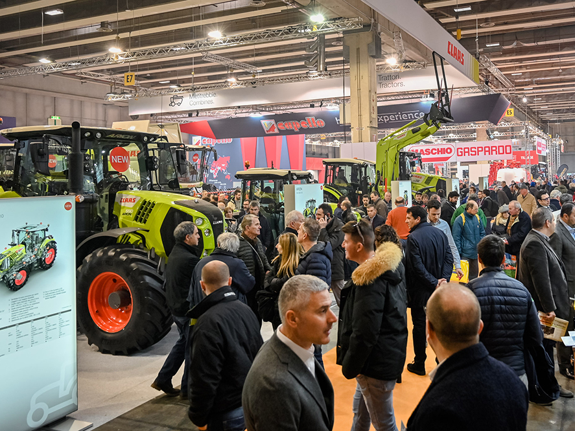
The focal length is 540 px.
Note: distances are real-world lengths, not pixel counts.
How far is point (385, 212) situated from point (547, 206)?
290cm

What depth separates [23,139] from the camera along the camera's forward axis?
21.8 ft

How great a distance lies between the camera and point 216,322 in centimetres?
273

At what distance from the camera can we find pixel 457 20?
1468 centimetres

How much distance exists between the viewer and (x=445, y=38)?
994cm

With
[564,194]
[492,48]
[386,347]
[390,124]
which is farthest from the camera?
[390,124]

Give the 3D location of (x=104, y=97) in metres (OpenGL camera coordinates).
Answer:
(-9.11, 5.88, -27.07)

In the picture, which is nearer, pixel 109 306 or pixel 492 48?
pixel 109 306

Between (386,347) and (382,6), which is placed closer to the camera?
(386,347)

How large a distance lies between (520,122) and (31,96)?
2324cm

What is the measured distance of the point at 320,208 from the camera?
27.8 ft

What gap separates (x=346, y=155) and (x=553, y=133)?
42.5 m

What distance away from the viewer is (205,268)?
294cm

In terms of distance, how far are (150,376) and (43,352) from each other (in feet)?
5.09

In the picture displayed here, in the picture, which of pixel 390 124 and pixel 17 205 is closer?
pixel 17 205

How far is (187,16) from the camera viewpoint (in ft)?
49.0

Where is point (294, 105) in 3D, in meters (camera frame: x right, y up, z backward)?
(0.33, 5.08, -25.03)

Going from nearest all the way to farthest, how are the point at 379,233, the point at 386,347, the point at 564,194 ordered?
the point at 386,347 < the point at 379,233 < the point at 564,194

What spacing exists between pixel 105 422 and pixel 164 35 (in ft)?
49.3

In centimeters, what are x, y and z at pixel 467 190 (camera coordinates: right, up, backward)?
(560, 78, -1686)

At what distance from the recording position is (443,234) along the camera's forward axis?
16.8ft

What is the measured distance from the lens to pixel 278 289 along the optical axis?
421 cm

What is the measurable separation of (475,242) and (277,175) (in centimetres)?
456
